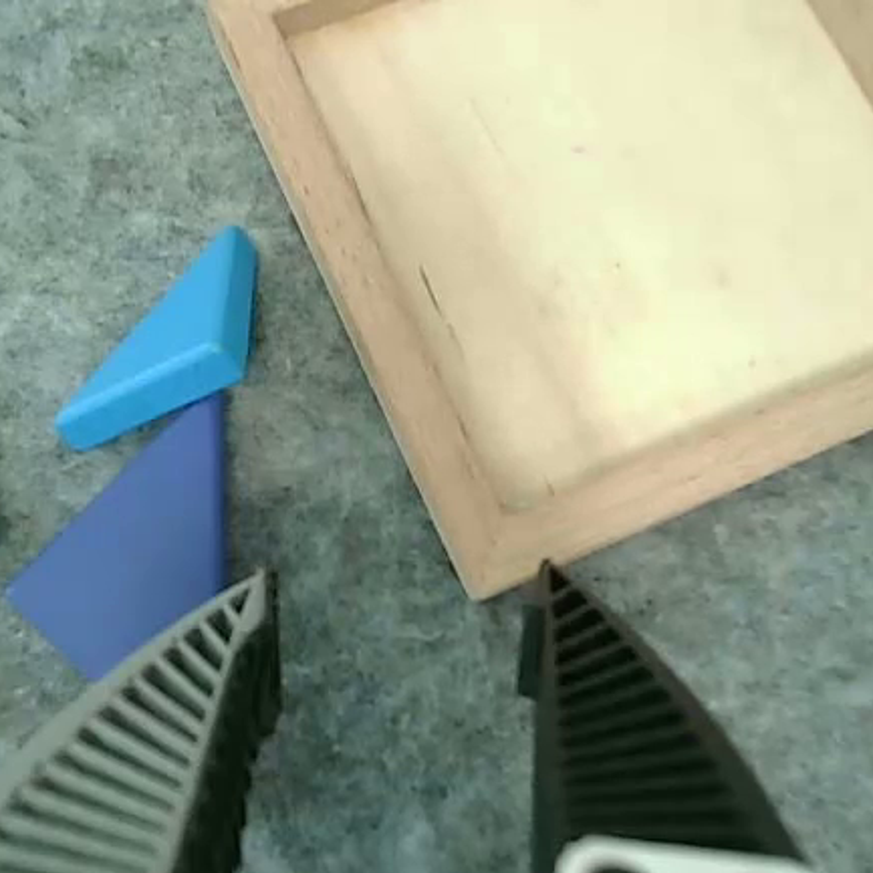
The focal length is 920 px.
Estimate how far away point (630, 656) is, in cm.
11.6
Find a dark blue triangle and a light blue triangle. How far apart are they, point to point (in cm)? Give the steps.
Dark blue triangle: pixel (136, 547), depth: about 14.6 cm
Light blue triangle: pixel (166, 361), depth: about 14.8 cm
Gap across the image: about 3.0 cm
Depth gap = 14.8 - 14.6 = 0.2 cm
Distance = sqrt(gap across the image^2 + depth gap^2) = sqrt(3.0^2 + 0.2^2) = 3.0 cm
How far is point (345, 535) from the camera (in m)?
0.159
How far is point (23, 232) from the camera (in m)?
0.166
